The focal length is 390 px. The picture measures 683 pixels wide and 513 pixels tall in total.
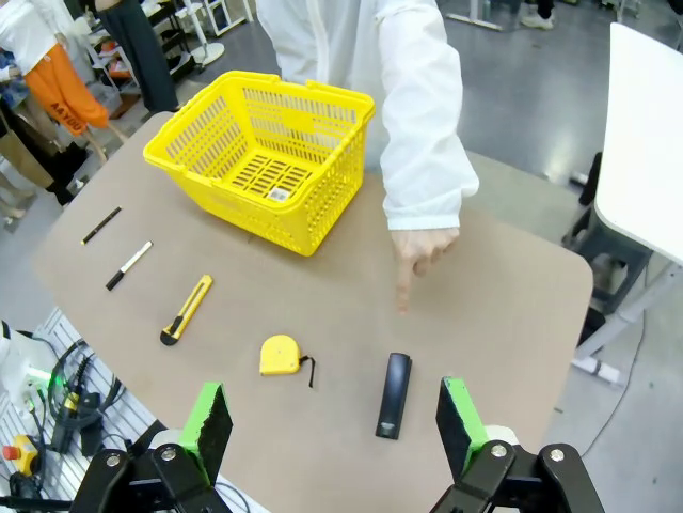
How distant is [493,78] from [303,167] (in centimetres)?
201.5

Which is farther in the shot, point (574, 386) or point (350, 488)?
point (574, 386)

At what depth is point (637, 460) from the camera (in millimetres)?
1051

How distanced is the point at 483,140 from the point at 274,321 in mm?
1726

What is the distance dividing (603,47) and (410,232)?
9.376ft

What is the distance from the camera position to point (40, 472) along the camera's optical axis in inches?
24.03

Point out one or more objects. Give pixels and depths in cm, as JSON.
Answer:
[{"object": "yellow lattice basket", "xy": [310, 219], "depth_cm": 55.9}, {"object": "yellow-and-black utility knife", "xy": [187, 310], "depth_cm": 66.3}, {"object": "yellow tape measure", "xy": [282, 356], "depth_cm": 58.5}, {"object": "black stapler", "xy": [394, 394], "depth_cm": 50.2}]

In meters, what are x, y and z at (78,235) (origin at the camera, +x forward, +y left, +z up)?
(0.782, 0.603, 0.079)

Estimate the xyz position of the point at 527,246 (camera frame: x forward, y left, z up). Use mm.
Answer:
(578, -314, 37)

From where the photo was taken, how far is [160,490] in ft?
0.276

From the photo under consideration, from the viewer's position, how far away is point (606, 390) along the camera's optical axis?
1220 millimetres

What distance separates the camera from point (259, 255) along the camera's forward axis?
27.98 inches

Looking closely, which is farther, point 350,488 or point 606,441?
point 606,441

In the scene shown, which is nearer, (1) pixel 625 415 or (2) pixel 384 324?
(2) pixel 384 324

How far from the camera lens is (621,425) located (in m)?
1.141

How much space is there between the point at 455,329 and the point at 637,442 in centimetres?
129.1

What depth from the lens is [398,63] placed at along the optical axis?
1.499 feet

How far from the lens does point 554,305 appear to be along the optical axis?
1.707ft
